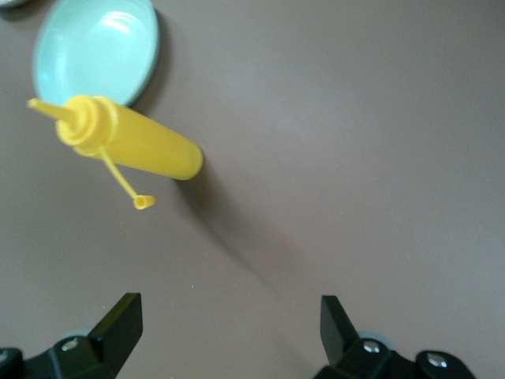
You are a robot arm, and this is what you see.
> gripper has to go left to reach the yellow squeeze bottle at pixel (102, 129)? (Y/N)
Y
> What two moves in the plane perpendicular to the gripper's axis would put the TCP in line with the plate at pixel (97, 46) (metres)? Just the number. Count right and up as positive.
[-0.202, 0.227]
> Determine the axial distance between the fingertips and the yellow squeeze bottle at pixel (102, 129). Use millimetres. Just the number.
67
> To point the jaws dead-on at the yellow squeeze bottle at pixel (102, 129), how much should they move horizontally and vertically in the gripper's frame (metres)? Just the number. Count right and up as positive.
[-0.098, 0.097]
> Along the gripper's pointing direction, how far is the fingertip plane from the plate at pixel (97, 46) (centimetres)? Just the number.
28.2
